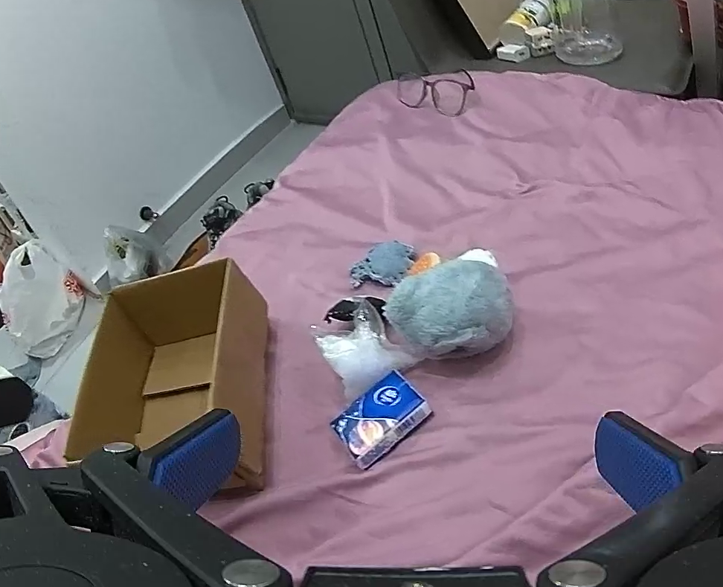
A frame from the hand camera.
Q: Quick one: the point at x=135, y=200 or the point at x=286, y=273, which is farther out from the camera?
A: The point at x=135, y=200, I'd say.
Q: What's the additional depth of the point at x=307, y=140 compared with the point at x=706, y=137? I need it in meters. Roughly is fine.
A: Depth difference is 1.2 m.
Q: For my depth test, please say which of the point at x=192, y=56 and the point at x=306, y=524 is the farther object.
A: The point at x=192, y=56.
